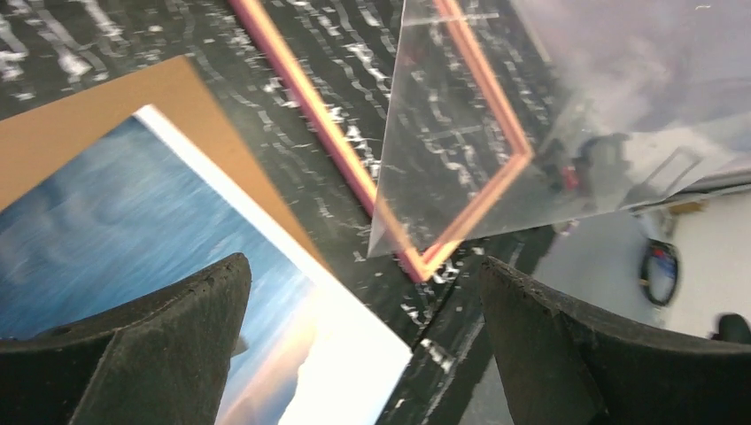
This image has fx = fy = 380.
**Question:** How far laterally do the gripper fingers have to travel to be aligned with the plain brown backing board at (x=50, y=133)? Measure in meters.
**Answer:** Left: 0.254 m.

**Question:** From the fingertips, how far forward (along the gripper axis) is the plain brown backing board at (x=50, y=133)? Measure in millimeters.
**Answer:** Roughly 165 mm.

